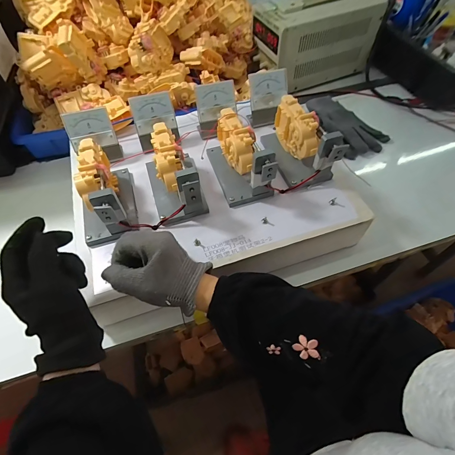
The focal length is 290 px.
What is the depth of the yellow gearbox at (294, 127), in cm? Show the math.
Endpoints: (296, 99), (296, 158)
Actual span ≈ 8.7 cm
Span in the image = 158 − 99 = 59 px
Distance from the camera = focal length × actual span ÷ span in the image = 290 × 8.7 ÷ 59 = 42.8 cm
